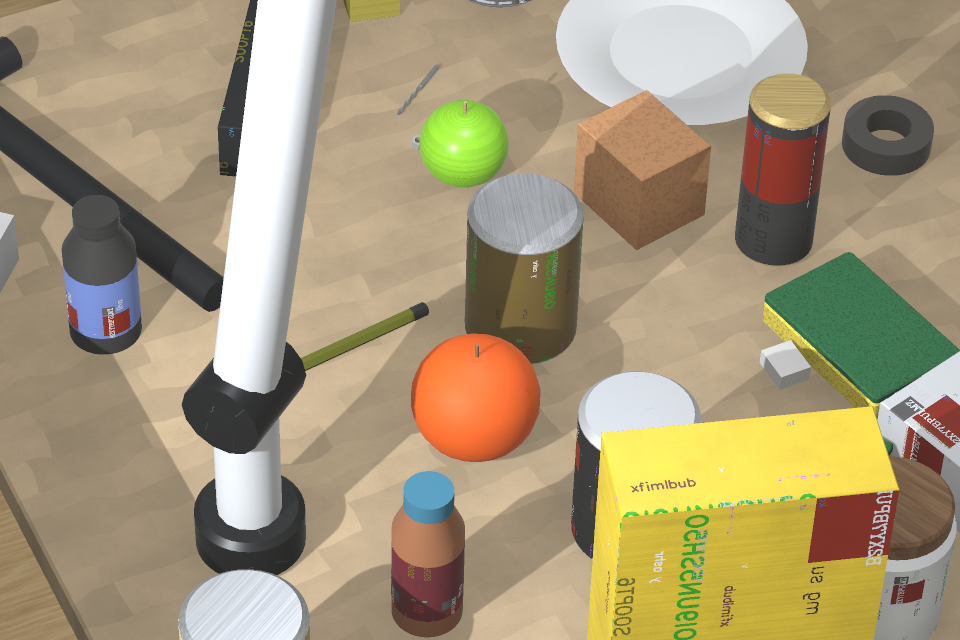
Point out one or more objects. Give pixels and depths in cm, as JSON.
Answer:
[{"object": "bottle", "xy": [101, 278], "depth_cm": 208.8}, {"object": "pencil", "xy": [365, 335], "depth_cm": 214.4}]

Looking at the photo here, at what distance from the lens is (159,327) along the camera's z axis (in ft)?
7.08

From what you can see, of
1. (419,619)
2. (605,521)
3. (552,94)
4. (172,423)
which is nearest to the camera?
(605,521)

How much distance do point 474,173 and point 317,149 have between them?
0.12 metres

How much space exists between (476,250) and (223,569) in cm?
26.4

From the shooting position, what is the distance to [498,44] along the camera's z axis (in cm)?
236.2

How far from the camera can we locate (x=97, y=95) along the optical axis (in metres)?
2.31

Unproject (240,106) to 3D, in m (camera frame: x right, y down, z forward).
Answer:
(-0.164, -0.146, 2.241)

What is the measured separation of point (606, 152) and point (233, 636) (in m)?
0.51

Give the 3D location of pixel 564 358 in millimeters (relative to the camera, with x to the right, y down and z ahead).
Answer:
(55, 25, 2145)

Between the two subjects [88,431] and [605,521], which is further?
[88,431]

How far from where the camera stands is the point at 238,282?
183.3 cm

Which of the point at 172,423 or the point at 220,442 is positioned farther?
the point at 172,423

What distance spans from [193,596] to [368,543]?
0.20 meters

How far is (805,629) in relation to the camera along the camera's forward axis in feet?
6.07

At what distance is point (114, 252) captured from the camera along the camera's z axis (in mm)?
2084

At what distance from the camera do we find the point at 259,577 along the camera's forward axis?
1.87m

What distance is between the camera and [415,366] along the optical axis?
7.011ft
